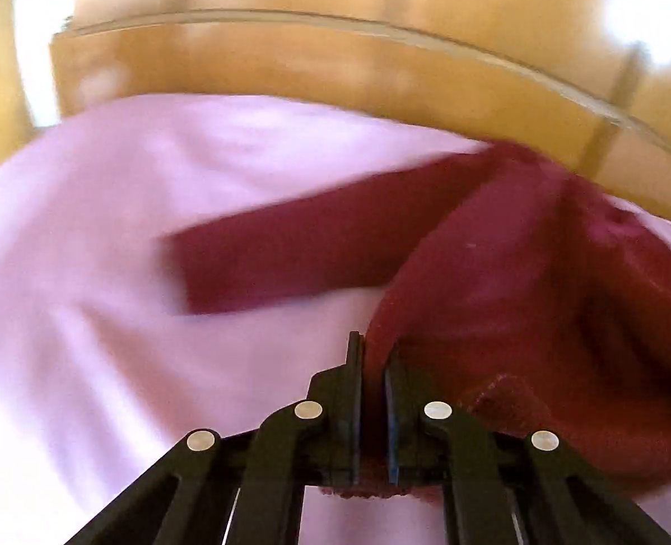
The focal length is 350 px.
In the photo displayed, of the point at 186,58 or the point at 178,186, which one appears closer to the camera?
the point at 178,186

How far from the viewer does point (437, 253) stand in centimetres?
15.4

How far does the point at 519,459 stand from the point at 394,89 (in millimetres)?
536

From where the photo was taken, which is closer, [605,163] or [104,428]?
[104,428]

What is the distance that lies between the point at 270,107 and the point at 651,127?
0.629 meters

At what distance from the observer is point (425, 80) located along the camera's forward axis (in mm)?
456

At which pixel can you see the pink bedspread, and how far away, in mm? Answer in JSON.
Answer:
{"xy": [92, 333], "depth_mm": 222}

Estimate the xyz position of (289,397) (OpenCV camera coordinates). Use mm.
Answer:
(-31, 81, 213)

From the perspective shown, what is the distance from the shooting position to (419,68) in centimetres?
44.4

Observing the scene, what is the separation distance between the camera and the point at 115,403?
0.630 ft

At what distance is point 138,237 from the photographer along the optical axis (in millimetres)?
290

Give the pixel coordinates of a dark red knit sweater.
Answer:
(529, 288)

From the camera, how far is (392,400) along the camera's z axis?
0.082 metres

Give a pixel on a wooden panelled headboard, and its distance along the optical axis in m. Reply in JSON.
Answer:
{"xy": [372, 53], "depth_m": 0.447}

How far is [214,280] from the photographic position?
0.250 metres

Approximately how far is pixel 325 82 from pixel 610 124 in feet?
1.584

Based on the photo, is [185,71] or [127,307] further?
[185,71]

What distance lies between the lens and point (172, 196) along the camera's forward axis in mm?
330

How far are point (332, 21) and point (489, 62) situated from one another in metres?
0.244

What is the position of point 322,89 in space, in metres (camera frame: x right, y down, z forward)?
(-0.028, -0.301, 0.513)
